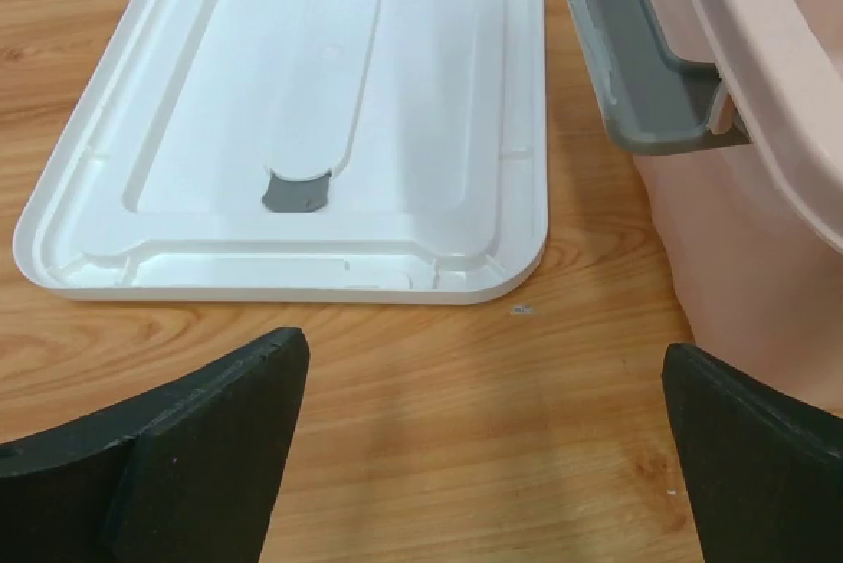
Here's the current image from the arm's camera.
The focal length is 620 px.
Q1. Does the white lid near (x=295, y=159) appear on the right-hand side relative to the gripper?
A1. no

Q2. how far till the fingertips are even with the white lid near (x=295, y=159)
Use a full sentence.
A2. The approach-axis offset between the TCP and the white lid near (x=295, y=159) is 13.9 centimetres.

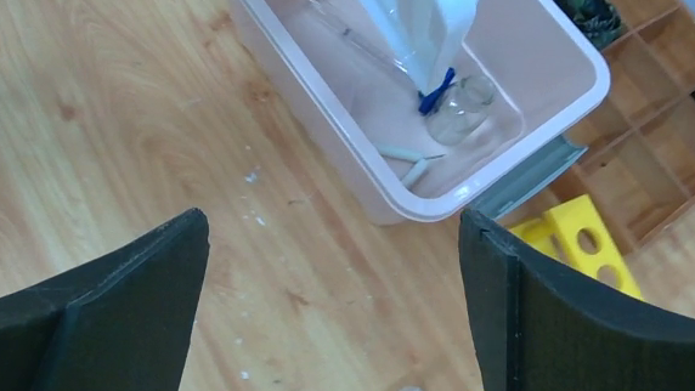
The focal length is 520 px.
Q3. Does the pink plastic bin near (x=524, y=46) appear on the right-hand side relative to the gripper?
A3. yes

Q4. how far till the fingertips are even with the pink plastic bin
Use a full sentence.
A4. The approach-axis offset between the TCP and the pink plastic bin is 28.8 centimetres.

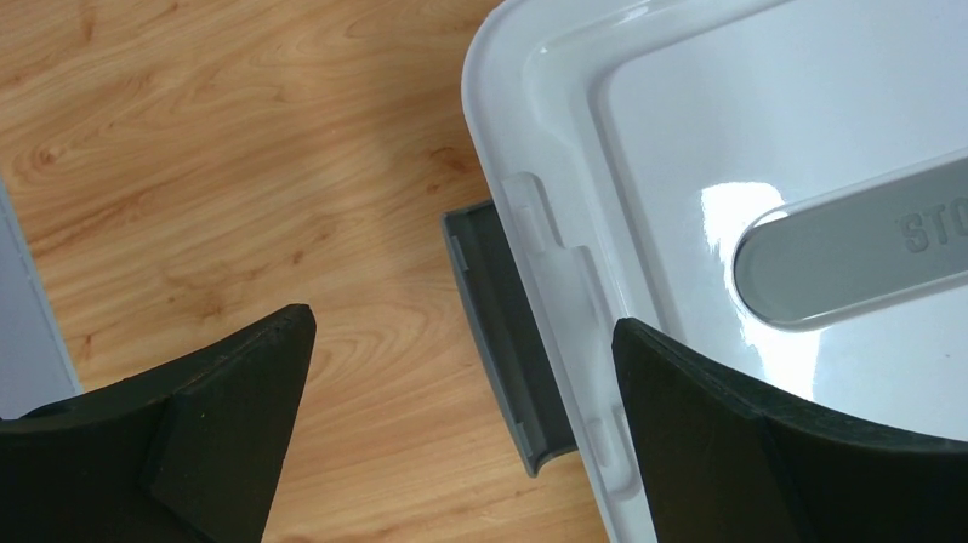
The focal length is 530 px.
Q5. Does the lid near (x=716, y=106) appear on the right-hand side relative to the gripper?
A5. yes

Q6. how far till the fingertips are even with the lid near (x=716, y=106)
Use a full sentence.
A6. The approach-axis offset between the TCP and the lid near (x=716, y=106) is 5.3 centimetres.

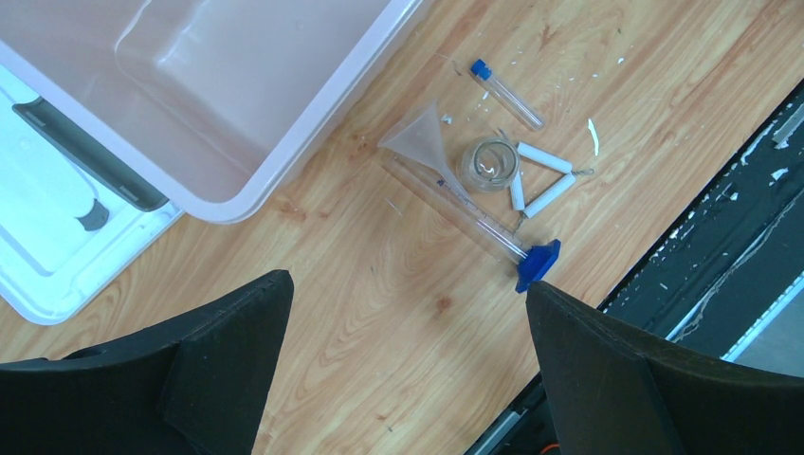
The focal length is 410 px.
Q7. how far till the fingertips are even with the funnel near (x=411, y=137)
Use a full sentence.
A7. The approach-axis offset between the TCP and the funnel near (x=411, y=137) is 19.6 centimetres.

